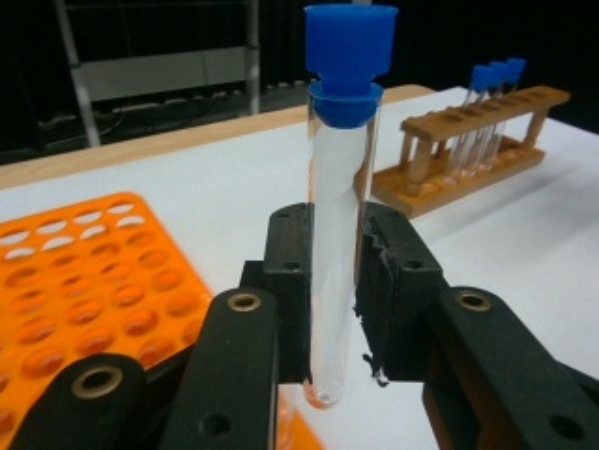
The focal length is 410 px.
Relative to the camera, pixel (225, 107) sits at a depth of 230.5 cm.
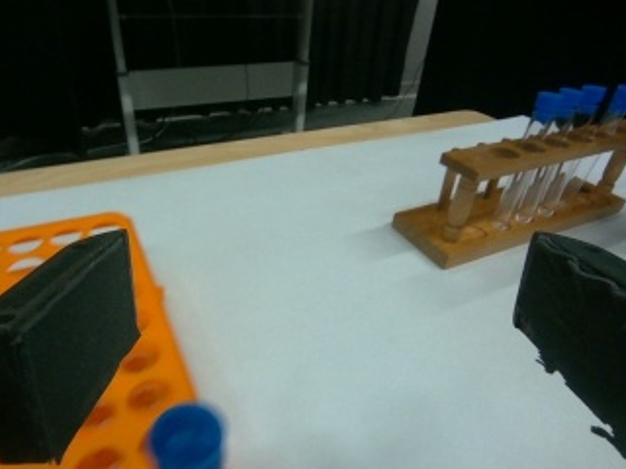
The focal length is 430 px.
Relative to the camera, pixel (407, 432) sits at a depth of 22.3 cm.
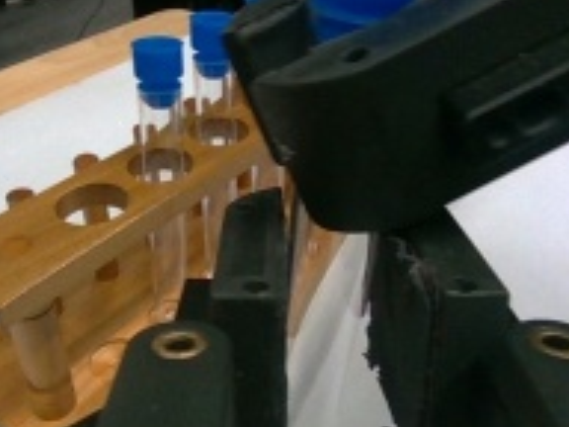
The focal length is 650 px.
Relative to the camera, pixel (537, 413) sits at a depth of 6.3 cm.
